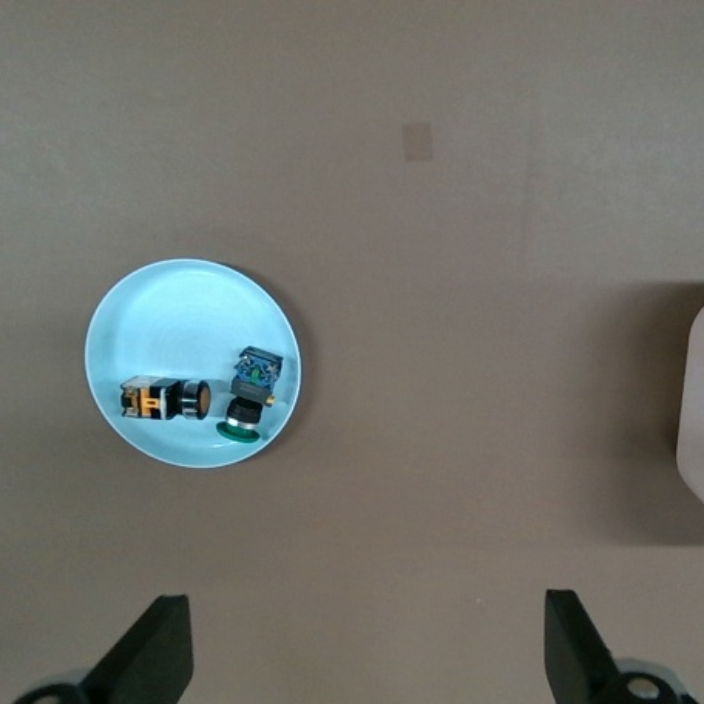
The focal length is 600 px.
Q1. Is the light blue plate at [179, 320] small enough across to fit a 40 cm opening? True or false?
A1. true

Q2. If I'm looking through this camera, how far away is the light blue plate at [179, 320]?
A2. 52.1 cm

